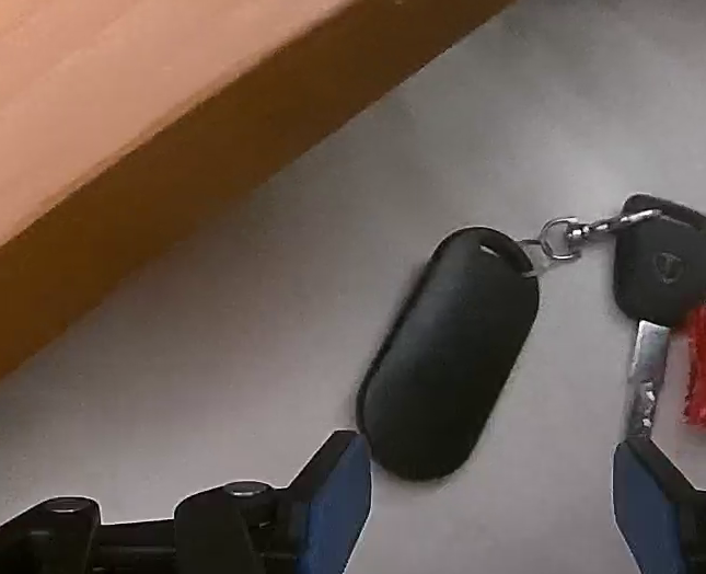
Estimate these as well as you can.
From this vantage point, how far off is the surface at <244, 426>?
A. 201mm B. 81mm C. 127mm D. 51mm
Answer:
A. 201mm
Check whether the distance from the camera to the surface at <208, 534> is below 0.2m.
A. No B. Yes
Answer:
B. Yes
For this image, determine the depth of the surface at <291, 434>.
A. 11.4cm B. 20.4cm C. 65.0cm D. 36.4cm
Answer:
B. 20.4cm
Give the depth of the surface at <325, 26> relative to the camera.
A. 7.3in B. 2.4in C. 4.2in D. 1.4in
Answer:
C. 4.2in
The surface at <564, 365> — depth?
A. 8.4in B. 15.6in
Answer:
A. 8.4in
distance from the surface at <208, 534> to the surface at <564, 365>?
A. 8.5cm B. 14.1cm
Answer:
B. 14.1cm
